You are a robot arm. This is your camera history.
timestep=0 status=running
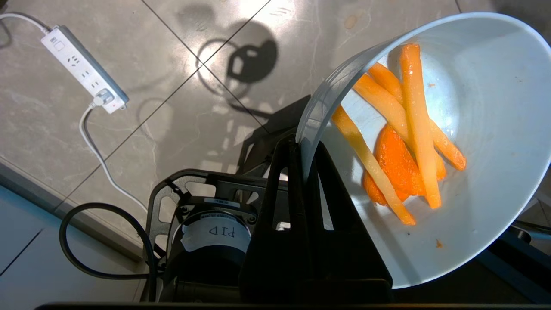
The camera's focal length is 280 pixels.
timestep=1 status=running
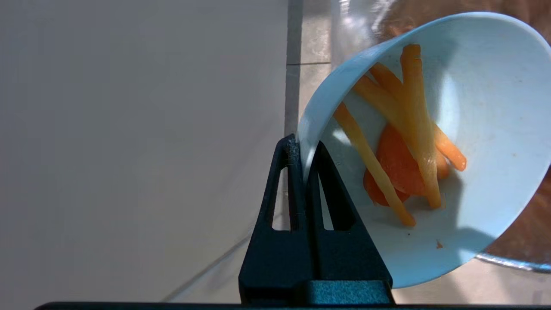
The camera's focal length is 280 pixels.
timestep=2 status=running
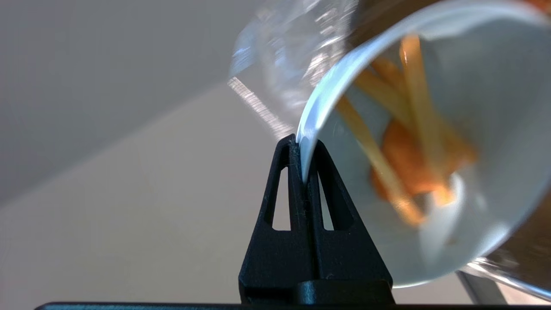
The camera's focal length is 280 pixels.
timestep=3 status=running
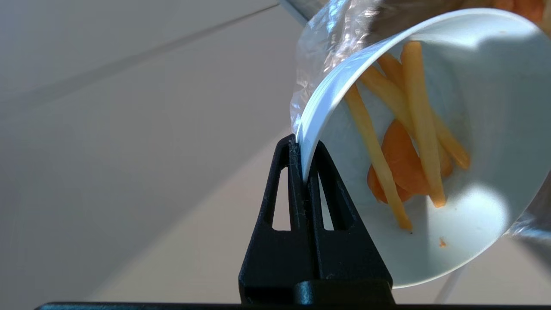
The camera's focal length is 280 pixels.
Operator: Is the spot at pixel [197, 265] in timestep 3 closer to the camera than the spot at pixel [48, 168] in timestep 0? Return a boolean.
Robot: true
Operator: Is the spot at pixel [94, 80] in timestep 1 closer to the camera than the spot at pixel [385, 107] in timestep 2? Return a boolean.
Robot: false
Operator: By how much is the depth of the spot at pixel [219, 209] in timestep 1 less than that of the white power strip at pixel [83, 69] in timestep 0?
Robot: 37.3 cm
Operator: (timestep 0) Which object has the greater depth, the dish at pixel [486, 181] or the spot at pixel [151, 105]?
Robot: the spot at pixel [151, 105]
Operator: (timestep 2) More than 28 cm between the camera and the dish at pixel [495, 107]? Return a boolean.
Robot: false
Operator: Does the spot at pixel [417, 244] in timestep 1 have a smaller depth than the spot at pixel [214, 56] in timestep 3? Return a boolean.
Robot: true
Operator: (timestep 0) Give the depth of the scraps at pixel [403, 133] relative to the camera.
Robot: 13.0 cm
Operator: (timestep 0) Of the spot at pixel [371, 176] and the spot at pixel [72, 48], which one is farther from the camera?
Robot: the spot at pixel [72, 48]
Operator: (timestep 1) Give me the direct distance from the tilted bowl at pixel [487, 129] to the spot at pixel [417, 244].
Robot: 6.7 cm
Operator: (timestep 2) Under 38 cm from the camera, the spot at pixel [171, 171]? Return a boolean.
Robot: true
